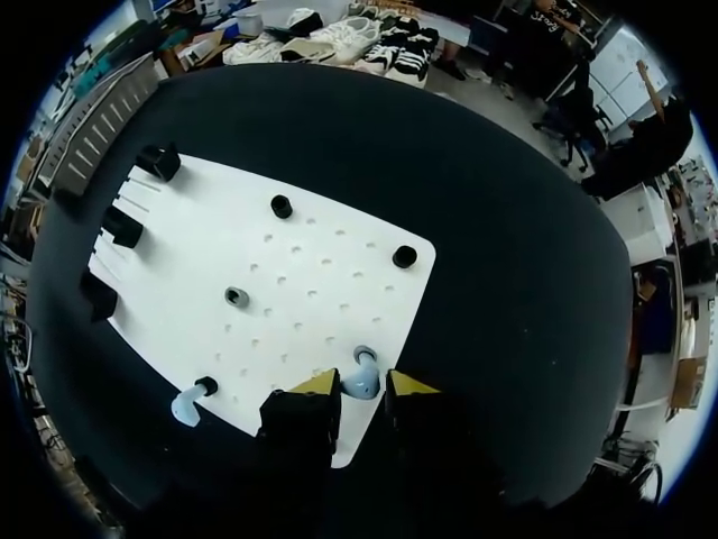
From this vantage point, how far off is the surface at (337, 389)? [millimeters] Around 92mm.
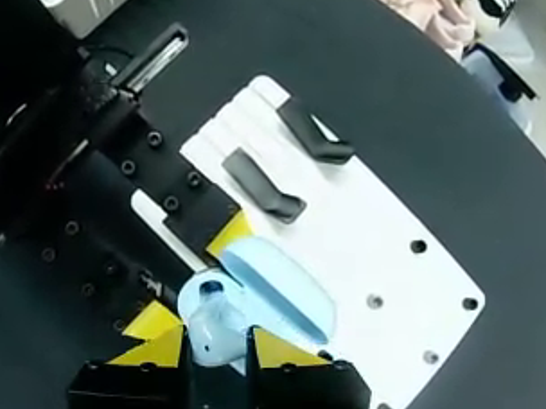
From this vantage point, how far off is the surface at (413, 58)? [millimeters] Around 354mm.
